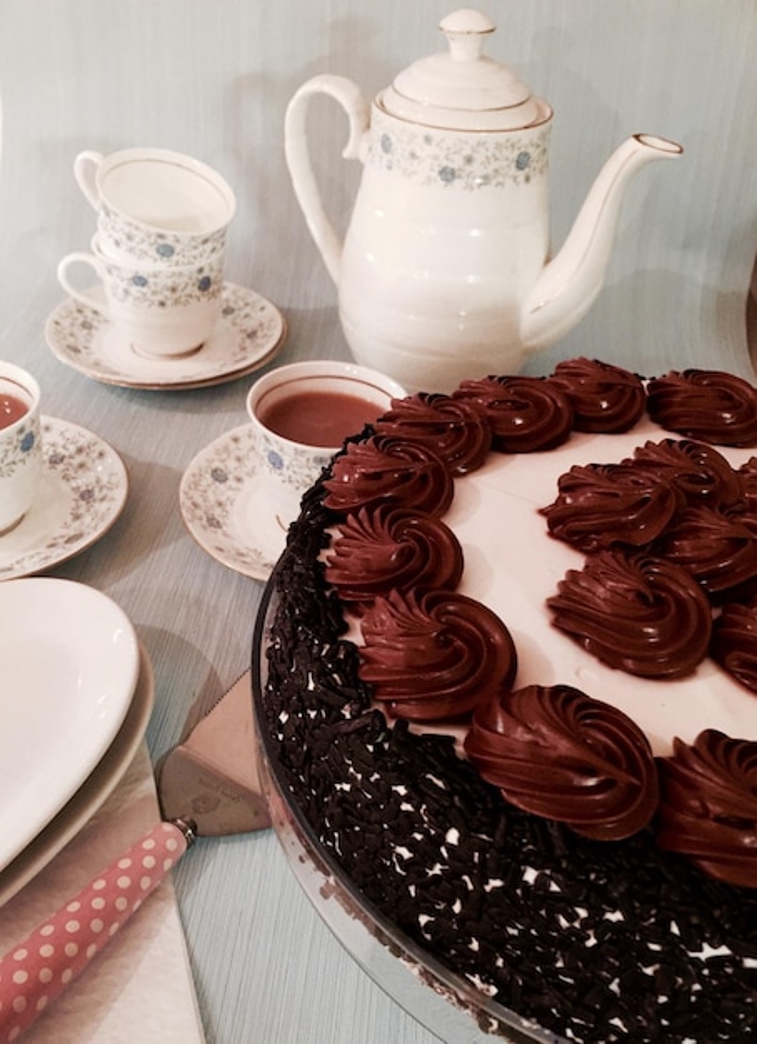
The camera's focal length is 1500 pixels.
- depth of the white porcelain teapot (centimetres): 79.5
- distance between the white porcelain teapot at (456, 217) and the teapot lid at (464, 84) (centimetres): 6.8
- the white teacup at (152, 299) range from camera (centimetres): 86.9
